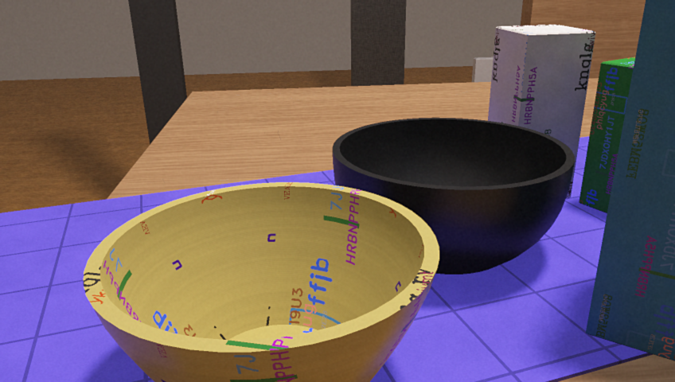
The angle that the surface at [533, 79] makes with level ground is 90 deg.
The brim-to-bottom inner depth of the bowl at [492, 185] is 5.3 cm.
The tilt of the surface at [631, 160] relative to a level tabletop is 90 deg.
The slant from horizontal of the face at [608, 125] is 90 deg.
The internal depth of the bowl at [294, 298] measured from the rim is 5.4 cm.
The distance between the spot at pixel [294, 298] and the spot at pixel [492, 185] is 9.8 cm.
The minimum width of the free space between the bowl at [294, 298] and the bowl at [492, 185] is 1.7 cm.
